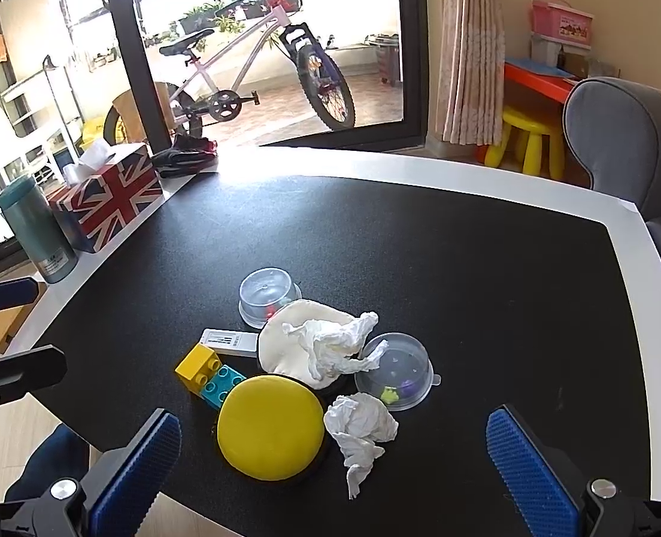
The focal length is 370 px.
Guess how far the spot at (197, 318) is from the lens.
[A] 13.5 inches [B] 25.2 inches
[A] 13.5 inches
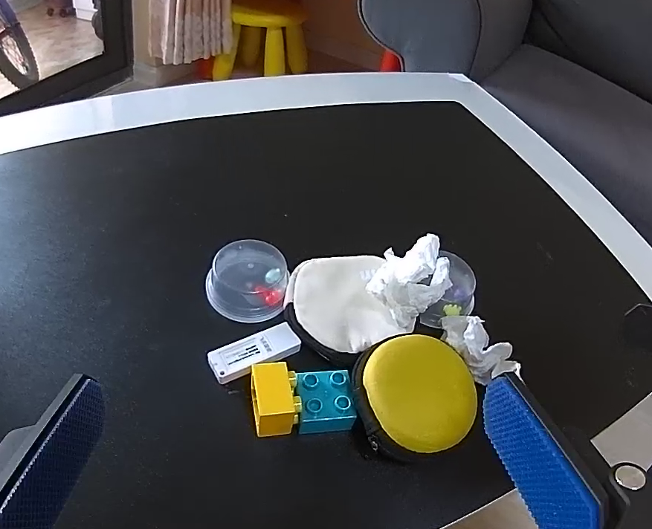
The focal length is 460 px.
Guess how far the spot at (415, 38) is from the lens.
[A] 131.7 inches [B] 60.0 inches [C] 27.4 inches
[C] 27.4 inches
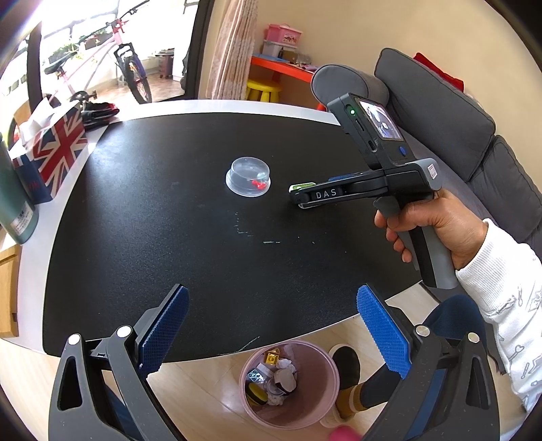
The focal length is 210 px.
Guess how far the spot at (293, 355) is from the lens.
[A] 10.1 inches [B] 19.5 inches
[B] 19.5 inches
